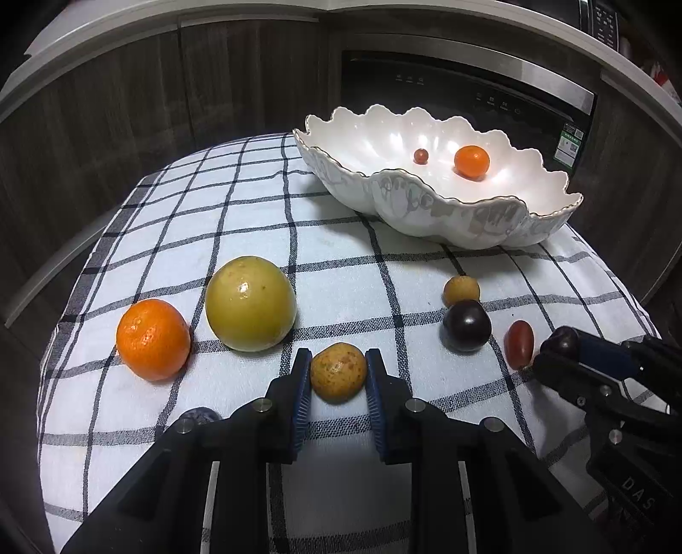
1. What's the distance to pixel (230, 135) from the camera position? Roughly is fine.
About 47 cm.
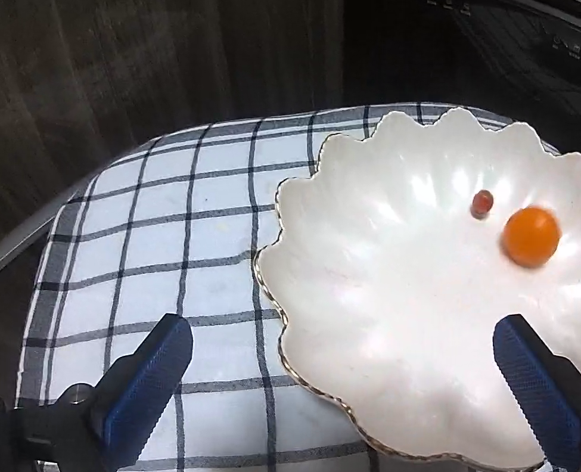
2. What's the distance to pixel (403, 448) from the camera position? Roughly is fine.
About 14 cm.
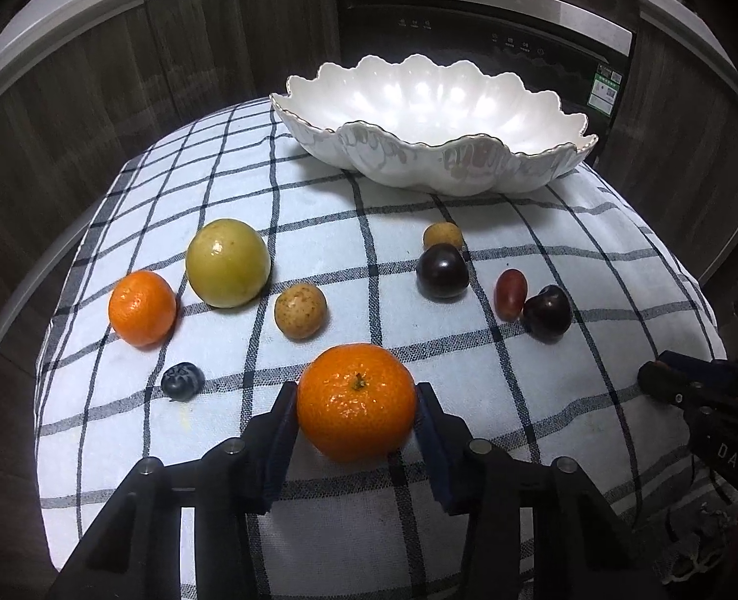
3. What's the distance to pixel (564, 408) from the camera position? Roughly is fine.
About 12 cm.
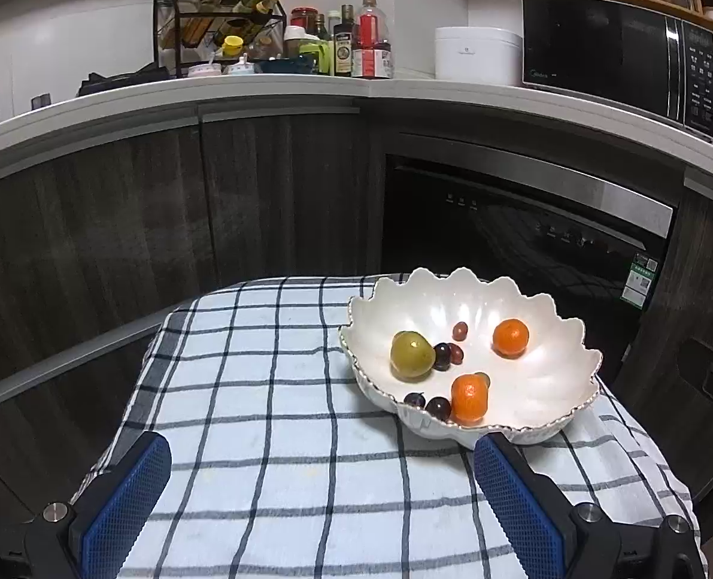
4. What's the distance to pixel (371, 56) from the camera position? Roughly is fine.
About 76 cm.
